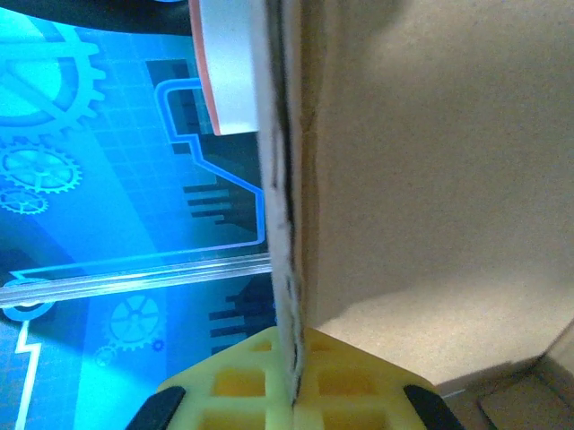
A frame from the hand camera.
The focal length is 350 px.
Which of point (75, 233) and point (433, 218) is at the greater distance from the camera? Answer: Point (75, 233) lies farther out.
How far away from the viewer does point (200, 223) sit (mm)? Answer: Around 784 millimetres.
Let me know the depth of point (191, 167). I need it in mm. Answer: Around 636 millimetres.
